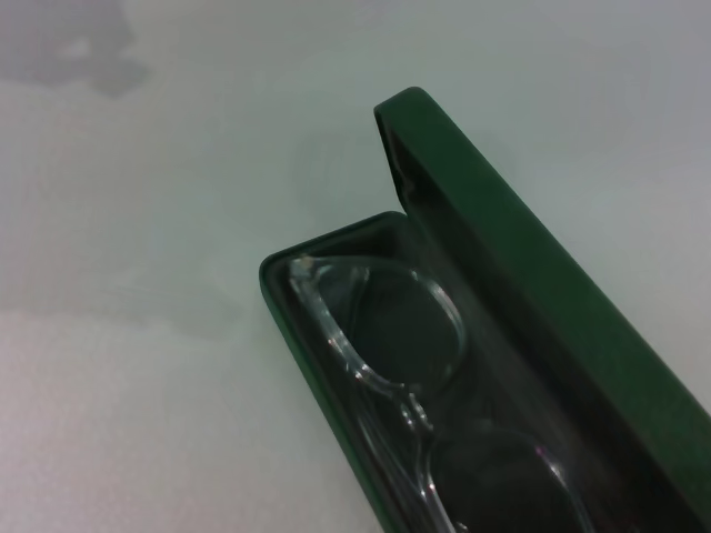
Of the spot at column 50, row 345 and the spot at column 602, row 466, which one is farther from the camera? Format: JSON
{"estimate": "spot at column 50, row 345"}
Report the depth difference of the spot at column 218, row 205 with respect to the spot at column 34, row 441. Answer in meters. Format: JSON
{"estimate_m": 0.061}
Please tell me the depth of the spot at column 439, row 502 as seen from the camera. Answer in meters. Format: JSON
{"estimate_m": 0.207}
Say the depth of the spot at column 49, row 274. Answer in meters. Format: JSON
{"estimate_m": 0.266}
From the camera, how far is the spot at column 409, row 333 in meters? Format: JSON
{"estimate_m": 0.242}
